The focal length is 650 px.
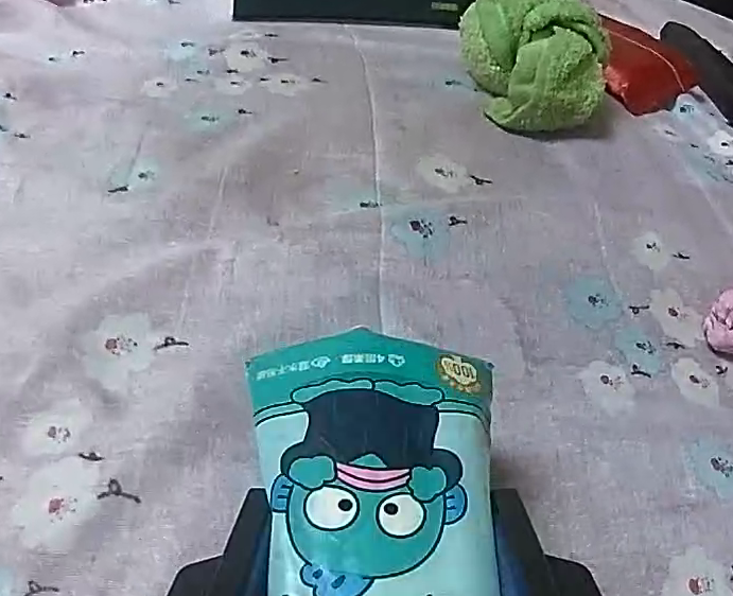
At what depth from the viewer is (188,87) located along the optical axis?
281mm

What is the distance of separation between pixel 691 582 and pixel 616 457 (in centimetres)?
4.1

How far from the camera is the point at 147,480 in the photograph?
5.58 inches

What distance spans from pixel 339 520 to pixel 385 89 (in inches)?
9.63

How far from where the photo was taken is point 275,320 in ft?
0.60

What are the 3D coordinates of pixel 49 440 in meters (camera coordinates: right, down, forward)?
(-0.078, 0.034, 0.145)

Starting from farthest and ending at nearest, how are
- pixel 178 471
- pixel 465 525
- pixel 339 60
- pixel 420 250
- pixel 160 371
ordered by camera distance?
pixel 339 60 → pixel 420 250 → pixel 160 371 → pixel 178 471 → pixel 465 525

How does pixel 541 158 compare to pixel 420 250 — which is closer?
pixel 420 250

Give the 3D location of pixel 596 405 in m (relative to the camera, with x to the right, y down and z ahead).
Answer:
(0.066, 0.030, 0.177)

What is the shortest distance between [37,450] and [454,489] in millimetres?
103

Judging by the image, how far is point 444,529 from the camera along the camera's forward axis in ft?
0.32

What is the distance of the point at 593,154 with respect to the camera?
287mm

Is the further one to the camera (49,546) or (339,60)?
(339,60)

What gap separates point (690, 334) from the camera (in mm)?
205

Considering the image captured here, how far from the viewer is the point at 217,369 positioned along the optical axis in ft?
0.55

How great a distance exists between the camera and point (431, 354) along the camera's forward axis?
121 millimetres

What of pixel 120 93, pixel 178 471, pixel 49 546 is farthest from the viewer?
pixel 120 93

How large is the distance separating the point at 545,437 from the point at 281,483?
3.47 inches

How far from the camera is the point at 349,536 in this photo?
96 mm

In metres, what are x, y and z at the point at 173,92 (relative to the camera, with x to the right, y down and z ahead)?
(-0.087, -0.094, 0.277)

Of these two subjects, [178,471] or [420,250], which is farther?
[420,250]

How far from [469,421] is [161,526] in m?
0.07

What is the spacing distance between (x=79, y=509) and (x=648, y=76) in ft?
1.18
